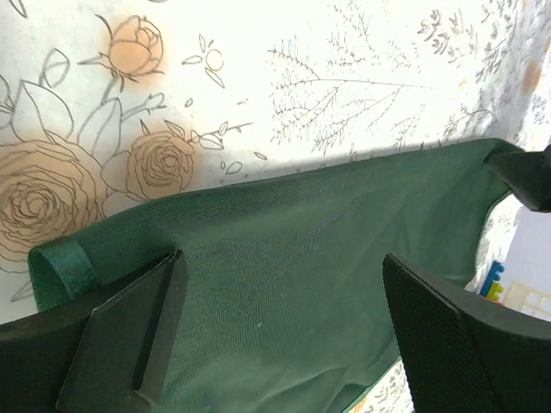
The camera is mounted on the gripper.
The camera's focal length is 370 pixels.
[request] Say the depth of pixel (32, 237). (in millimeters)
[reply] Approx. 114 millimetres
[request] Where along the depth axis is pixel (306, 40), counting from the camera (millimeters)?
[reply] Approx. 167 millimetres
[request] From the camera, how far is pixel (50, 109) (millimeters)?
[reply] Approx. 108 millimetres
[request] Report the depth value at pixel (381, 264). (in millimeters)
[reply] Approx. 281 millimetres
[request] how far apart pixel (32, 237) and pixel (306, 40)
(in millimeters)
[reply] Approx. 133 millimetres
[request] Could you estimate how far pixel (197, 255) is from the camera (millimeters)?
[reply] Approx. 156 millimetres
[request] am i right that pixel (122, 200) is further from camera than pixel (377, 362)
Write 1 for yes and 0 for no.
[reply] 0
